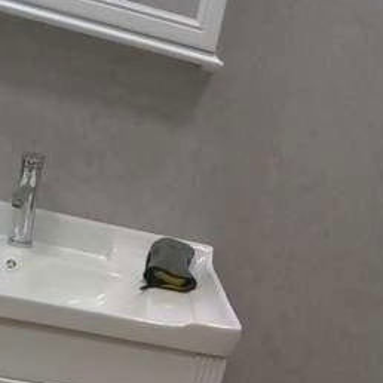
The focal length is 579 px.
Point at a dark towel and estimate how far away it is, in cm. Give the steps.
Position in the image: (170, 263)
Endpoints: (147, 262), (191, 266)
Apparent size = sqrt((191 - 147)^2 + (266 - 262)^2) = 44 px
Physical size ≈ 9.0 cm
Depth = focal length * physical size / apparent size = 579 * 9.0 / 44 = 118.4 cm
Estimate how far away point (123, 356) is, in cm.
85.5
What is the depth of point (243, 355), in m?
1.374
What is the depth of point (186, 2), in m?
1.094
